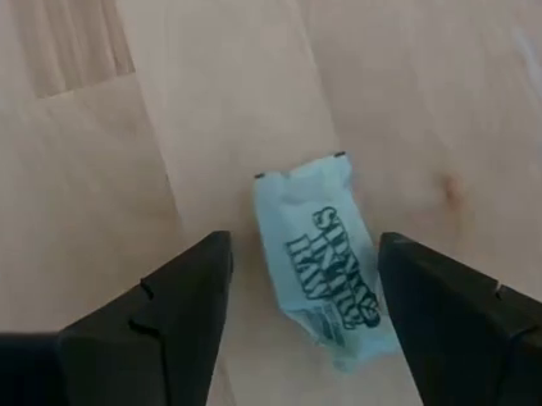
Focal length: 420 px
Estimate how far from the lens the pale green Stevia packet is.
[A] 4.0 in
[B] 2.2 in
[A]
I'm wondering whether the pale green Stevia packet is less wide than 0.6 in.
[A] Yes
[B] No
[B]
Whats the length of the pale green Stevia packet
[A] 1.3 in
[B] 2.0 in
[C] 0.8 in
[B]
